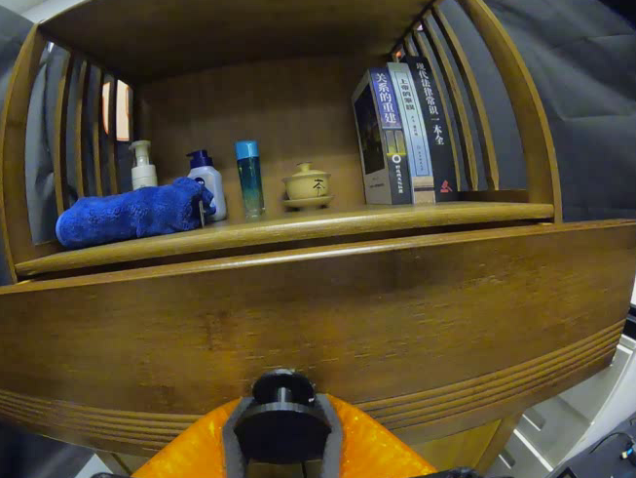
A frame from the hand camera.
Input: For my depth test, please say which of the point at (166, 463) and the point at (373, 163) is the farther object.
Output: the point at (373, 163)
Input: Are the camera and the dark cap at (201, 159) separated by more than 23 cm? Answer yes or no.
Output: yes
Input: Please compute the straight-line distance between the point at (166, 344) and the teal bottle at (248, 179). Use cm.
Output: 40.8 cm
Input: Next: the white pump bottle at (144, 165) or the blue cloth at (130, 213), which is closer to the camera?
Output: the blue cloth
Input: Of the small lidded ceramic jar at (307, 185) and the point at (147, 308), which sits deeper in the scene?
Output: the small lidded ceramic jar at (307, 185)
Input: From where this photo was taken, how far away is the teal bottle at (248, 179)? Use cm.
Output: 50.5 cm
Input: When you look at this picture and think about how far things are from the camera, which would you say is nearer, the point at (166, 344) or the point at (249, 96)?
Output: the point at (166, 344)
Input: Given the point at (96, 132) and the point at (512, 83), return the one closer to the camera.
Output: the point at (512, 83)
